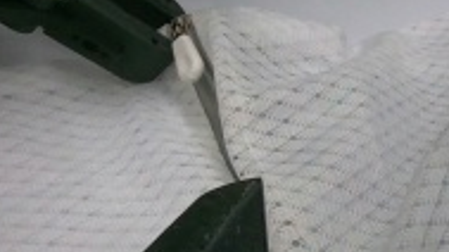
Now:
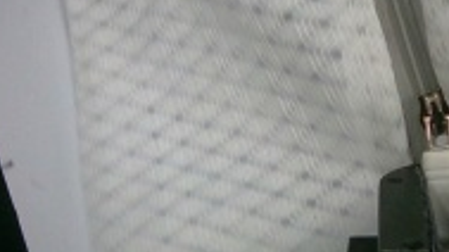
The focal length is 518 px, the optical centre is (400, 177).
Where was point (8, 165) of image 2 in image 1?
out of view
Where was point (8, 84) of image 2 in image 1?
out of view
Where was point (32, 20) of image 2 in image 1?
out of view
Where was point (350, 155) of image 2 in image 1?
out of view
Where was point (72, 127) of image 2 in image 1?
out of view
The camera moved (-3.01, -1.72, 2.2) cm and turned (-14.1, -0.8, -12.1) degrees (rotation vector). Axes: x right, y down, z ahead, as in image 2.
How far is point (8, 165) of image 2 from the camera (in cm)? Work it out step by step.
In image 1: out of view, so can't triangulate
Depth ≈ 12.3 cm
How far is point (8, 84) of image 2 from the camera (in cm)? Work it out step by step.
In image 1: out of view, so can't triangulate
Depth ≈ 12.9 cm
